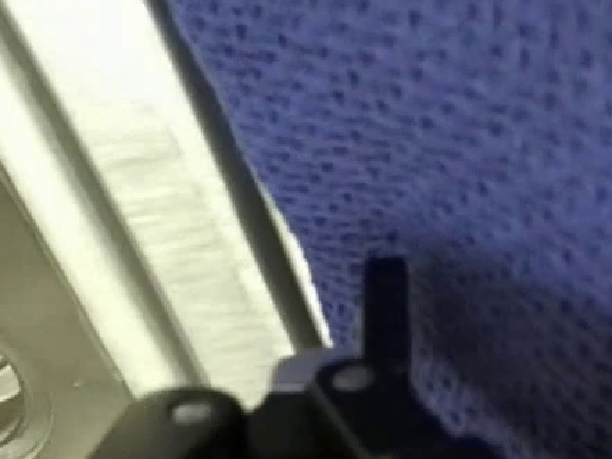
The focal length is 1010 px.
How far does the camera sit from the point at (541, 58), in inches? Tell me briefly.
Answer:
Measured from the camera, the point at (541, 58) is 4.9 in away.
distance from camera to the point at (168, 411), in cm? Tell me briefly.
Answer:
The depth of the point at (168, 411) is 12.0 cm.
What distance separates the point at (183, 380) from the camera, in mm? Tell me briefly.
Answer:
Seen from the camera, the point at (183, 380) lies at a depth of 237 mm.
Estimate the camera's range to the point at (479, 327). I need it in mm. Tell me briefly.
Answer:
Along the camera's viewing axis, the point at (479, 327) is 151 mm out.
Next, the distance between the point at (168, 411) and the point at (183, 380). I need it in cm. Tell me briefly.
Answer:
Going straight from the point at (168, 411) to the point at (183, 380) covers 11.8 cm.
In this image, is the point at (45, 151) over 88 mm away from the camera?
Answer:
yes
